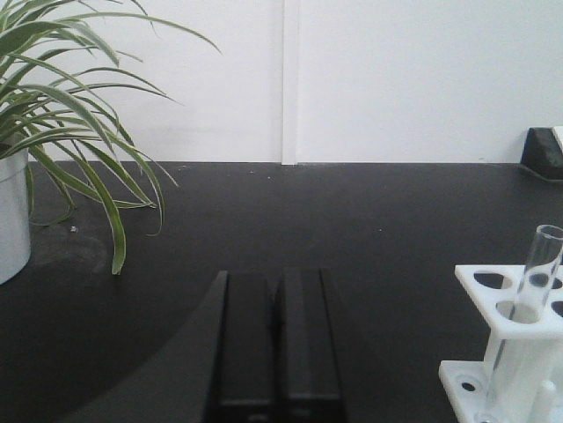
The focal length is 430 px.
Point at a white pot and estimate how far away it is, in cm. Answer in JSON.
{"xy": [14, 222], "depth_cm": 43.4}
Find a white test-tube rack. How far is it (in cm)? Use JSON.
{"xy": [532, 397], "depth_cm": 27.1}
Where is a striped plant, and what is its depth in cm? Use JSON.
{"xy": [28, 33], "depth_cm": 35.3}
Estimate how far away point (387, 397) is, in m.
0.07
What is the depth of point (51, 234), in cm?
53.5
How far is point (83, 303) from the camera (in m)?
0.41
